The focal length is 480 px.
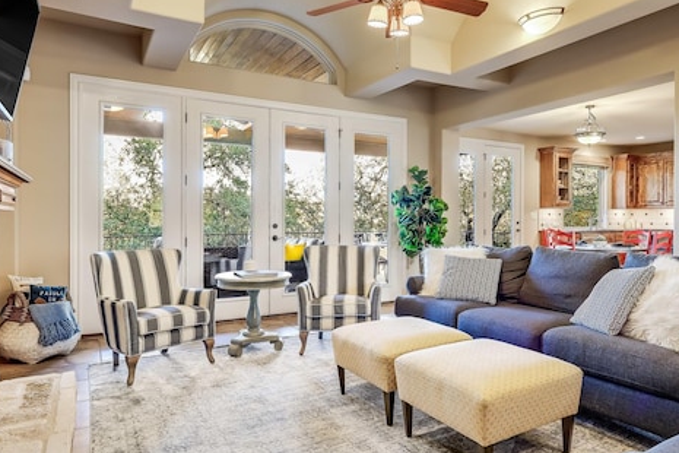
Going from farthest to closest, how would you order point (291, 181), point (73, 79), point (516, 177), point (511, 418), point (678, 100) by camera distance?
point (516, 177), point (291, 181), point (73, 79), point (678, 100), point (511, 418)

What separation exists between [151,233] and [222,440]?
9.42ft

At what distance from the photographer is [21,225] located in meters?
4.37

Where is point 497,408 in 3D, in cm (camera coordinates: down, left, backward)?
(74, -64, -192)

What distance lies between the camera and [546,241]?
8.11 metres

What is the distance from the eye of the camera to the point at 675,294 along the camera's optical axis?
244 centimetres

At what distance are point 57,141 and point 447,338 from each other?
3823mm

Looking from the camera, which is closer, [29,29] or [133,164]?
[29,29]

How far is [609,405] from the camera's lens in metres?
2.39

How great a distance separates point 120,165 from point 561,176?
7011 mm

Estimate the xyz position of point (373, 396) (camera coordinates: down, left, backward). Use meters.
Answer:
(1.05, -0.21, -2.98)

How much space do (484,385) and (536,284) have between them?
174 centimetres

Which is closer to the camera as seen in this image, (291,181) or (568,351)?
(568,351)

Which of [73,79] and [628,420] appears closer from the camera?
[628,420]

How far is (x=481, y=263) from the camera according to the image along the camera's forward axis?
3757mm

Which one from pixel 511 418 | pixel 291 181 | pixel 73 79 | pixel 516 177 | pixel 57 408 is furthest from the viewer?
pixel 516 177

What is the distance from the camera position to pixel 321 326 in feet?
13.0

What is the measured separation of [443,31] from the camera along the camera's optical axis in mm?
4658

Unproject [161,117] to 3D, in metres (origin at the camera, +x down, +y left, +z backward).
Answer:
(-1.07, 1.74, -4.88)

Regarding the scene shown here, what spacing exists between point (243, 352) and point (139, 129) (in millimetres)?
2419

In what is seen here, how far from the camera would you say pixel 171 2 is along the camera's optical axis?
3.53 metres

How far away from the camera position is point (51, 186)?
447cm

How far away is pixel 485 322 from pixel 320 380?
1182 millimetres
